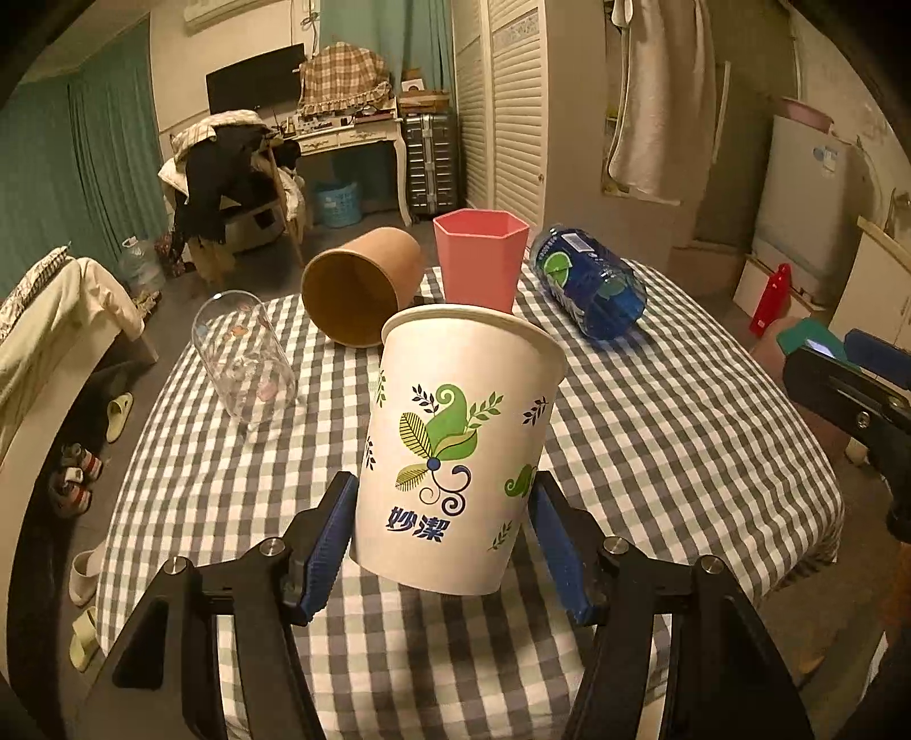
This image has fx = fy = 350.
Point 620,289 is 4.8 cm above the tabletop.
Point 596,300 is 4.0 cm above the tabletop.
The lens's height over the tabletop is 16.7 cm.
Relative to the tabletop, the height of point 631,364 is 0.0 cm.
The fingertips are 5.1 cm off the tabletop.
